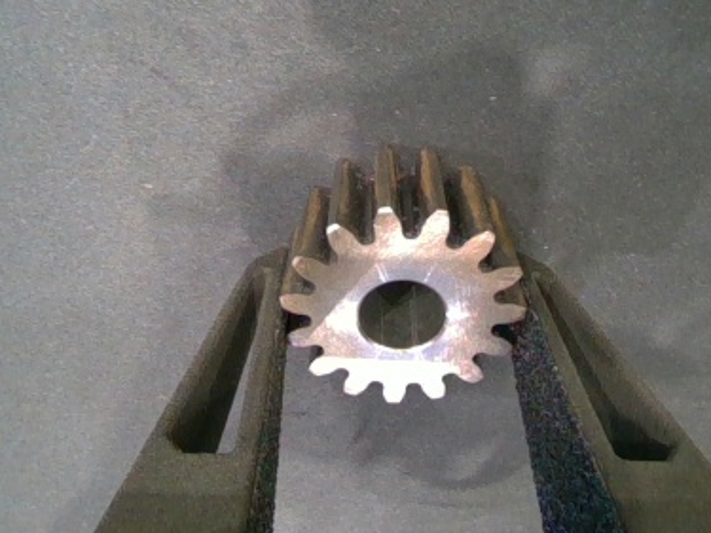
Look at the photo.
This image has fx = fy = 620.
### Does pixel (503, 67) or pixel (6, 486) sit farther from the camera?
Pixel (6, 486)

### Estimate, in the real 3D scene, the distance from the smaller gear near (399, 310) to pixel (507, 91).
0.043 meters

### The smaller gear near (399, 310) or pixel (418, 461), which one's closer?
The smaller gear near (399, 310)

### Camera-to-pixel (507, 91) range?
0.108 meters

